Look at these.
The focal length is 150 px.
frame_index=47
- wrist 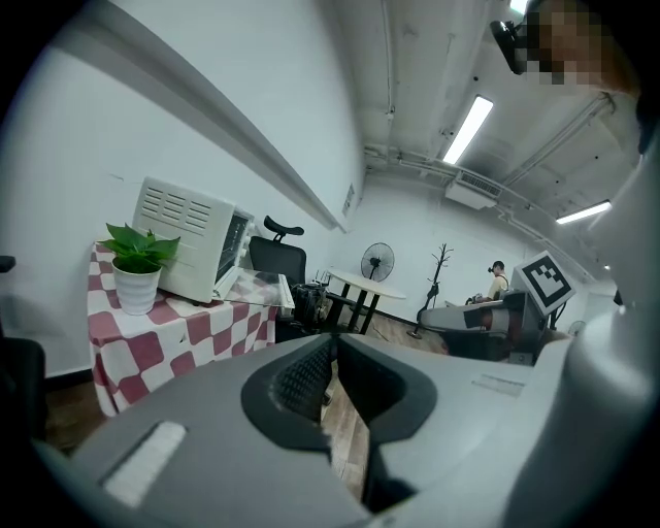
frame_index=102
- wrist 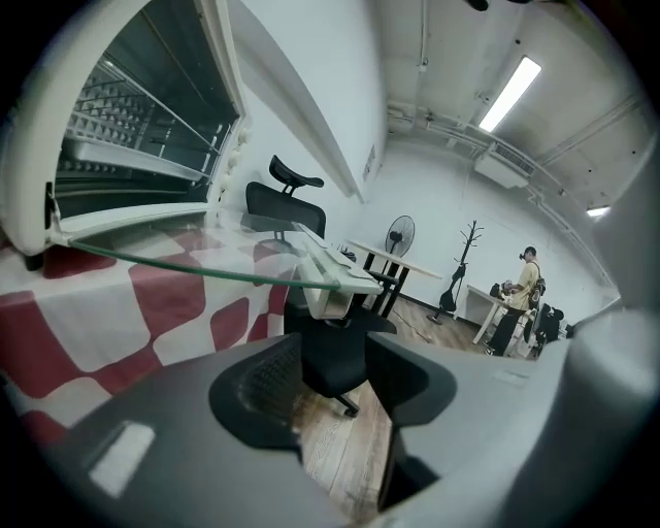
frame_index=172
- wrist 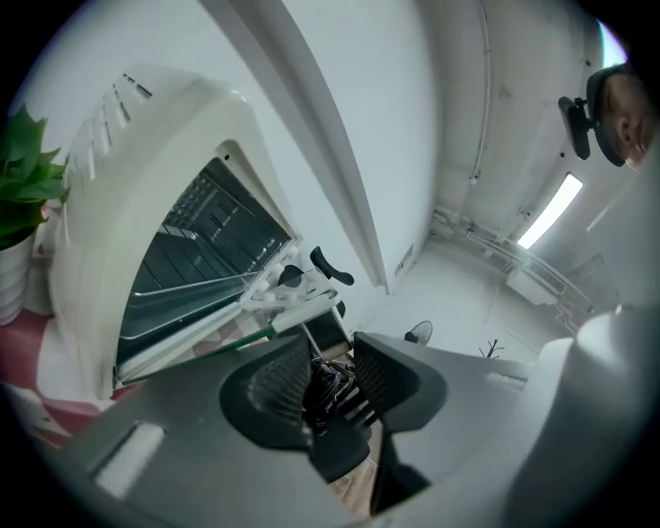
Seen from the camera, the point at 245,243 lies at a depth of 0.35 metres.
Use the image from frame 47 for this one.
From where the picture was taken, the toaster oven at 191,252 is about 0.28 metres away.
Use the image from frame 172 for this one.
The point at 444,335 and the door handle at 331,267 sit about 2.62 metres from each other.
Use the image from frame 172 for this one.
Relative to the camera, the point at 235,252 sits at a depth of 0.34 metres.
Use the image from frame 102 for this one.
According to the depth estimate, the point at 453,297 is 2.19 metres from the camera.
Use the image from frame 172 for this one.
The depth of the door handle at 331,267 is 0.92 metres.
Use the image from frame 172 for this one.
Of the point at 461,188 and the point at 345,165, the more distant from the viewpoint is the point at 461,188.
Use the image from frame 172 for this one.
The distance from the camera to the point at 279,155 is 0.56 metres.
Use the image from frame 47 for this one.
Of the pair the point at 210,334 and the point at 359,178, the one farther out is the point at 359,178.
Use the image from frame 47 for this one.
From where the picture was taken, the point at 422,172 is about 2.71 metres away.
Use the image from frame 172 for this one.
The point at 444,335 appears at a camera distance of 2.16 metres.
